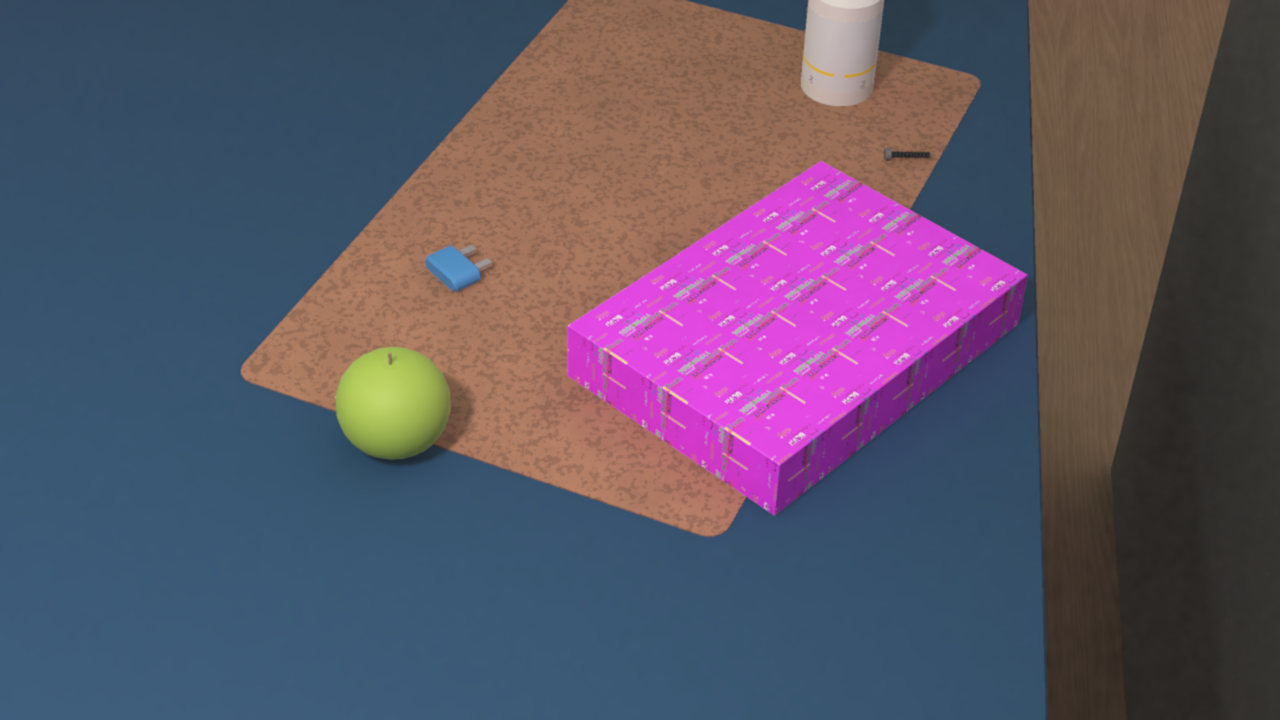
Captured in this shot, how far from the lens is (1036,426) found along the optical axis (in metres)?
1.548

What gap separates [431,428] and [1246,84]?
95.7 cm

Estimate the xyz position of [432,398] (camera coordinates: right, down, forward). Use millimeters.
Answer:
(-149, 28, 1463)

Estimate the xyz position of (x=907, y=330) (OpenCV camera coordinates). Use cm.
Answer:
(20.3, -2.2, 154.5)

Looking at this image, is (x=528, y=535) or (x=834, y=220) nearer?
(x=528, y=535)

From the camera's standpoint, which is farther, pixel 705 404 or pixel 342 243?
pixel 342 243

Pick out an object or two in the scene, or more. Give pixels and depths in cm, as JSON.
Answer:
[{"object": "plug", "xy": [456, 267], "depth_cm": 164.6}, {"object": "bolt", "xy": [904, 154], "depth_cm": 179.2}]

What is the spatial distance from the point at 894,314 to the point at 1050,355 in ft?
4.003

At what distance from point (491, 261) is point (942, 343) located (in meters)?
0.377

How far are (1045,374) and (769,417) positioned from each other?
1306 mm

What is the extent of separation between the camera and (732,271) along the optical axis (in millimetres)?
1592

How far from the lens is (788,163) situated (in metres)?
1.789

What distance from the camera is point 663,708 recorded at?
4.387 feet

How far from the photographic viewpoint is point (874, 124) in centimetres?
183.7

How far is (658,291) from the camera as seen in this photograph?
61.86 inches

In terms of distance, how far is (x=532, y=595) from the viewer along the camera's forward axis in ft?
4.618

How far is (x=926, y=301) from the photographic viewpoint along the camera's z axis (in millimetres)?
1571

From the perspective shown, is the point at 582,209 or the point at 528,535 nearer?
the point at 528,535
